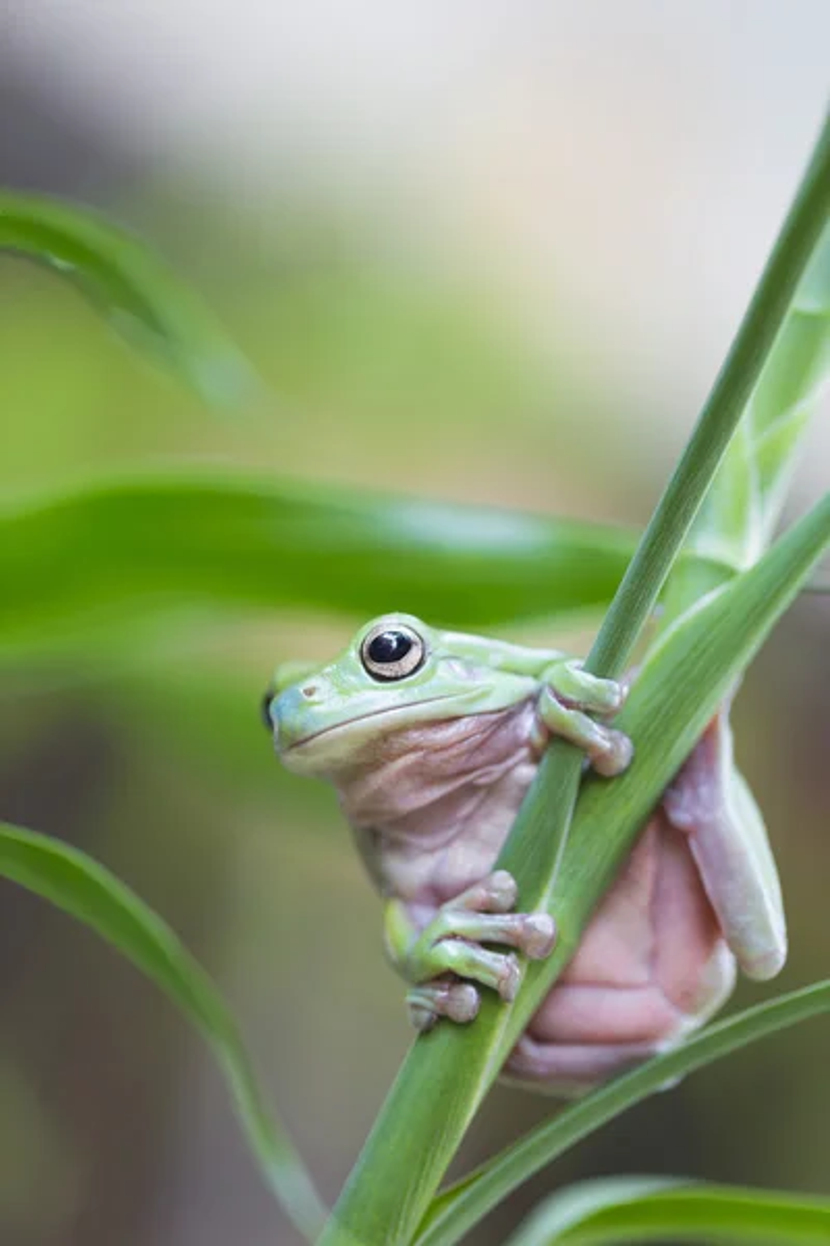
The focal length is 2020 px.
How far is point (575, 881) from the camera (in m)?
0.186
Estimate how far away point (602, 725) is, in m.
0.185
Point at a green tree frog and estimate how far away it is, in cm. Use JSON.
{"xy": [463, 802], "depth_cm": 23.0}
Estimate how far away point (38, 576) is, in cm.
20.4
